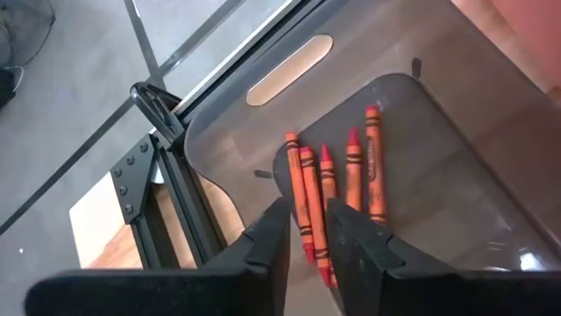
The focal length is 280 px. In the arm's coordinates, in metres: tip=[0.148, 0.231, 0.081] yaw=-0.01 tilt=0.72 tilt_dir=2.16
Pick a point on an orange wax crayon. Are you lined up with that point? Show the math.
Orange wax crayon: at (293, 147)
Spot straight below the gripper: (359, 216)
Gap right in the picture ≈ -0.043 m
Gap up in the picture ≈ 0.051 m
Picture right, in the arm's axes = (cos(yaw), sin(yaw)) = (cos(-0.01), sin(-0.01)) = (1.000, -0.010)
Picture up, in the arm's axes = (-sin(yaw), cos(yaw)) = (0.010, 1.000)
Move = gap right × picture right + gap up × picture up = -0.043 × (1.000, -0.010) + 0.051 × (0.010, 1.000) = (-0.042, 0.051) m
Target = tip + move = (0.148, 0.231) + (-0.042, 0.051) = (0.106, 0.282) m
Length of the move = √((-0.042)² + 0.051²) = 0.066 m
Lined up (within 0.02 m)? 0.066 ≥ 0.02, so no
